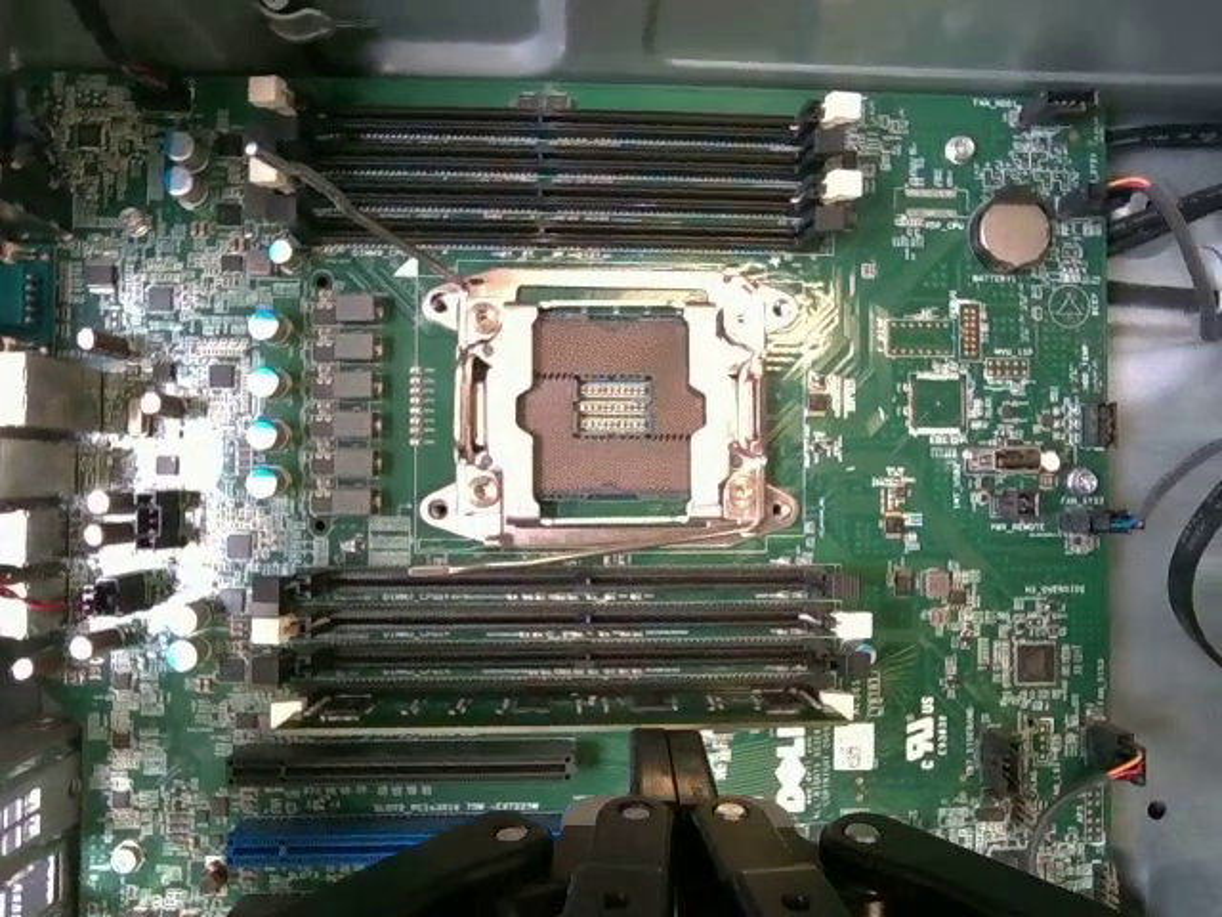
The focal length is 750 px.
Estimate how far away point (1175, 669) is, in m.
0.227
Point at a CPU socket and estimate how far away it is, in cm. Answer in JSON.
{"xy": [608, 386], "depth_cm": 20.9}
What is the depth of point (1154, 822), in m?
0.229
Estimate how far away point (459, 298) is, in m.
0.209
